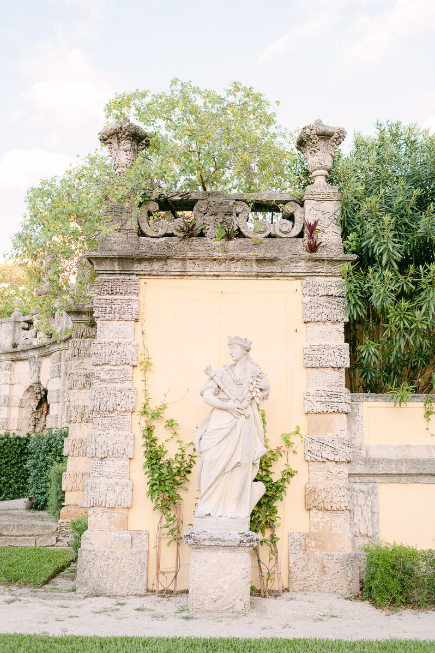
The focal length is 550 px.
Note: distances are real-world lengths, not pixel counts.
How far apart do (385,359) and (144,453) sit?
9.89ft

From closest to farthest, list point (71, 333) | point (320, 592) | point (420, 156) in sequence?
point (320, 592)
point (420, 156)
point (71, 333)

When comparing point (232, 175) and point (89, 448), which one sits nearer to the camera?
point (89, 448)

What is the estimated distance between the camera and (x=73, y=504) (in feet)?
26.9

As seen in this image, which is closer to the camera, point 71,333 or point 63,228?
point 63,228

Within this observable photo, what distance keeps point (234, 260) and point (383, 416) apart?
8.05ft

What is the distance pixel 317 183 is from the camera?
665 centimetres

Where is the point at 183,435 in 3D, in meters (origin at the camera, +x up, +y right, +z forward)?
(-1.20, -0.38, 6.11)

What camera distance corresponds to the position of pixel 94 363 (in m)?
6.14

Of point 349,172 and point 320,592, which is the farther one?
point 349,172

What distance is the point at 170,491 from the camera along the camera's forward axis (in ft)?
19.2

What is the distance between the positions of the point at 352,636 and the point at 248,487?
152cm

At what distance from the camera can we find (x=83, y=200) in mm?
6698

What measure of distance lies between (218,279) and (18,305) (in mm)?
8208

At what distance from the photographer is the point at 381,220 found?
6.45 m

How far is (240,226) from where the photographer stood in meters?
6.49

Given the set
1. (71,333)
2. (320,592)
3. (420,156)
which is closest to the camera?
(320,592)

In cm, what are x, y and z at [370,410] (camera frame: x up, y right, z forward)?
(-95, 174, 628)

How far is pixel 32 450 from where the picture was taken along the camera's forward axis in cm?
1210

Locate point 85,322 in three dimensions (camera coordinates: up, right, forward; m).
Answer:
(0.06, -2.05, 8.62)

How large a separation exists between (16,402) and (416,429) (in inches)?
381

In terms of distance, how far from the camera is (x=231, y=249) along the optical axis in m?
6.41

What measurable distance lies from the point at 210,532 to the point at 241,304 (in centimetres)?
252
